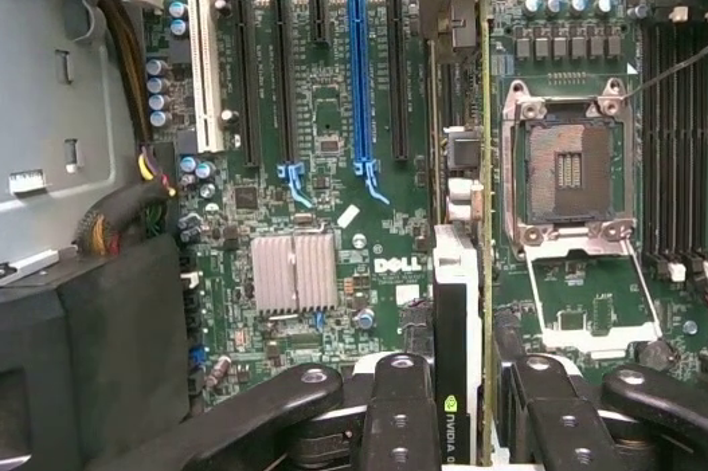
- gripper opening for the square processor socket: 0.050 m
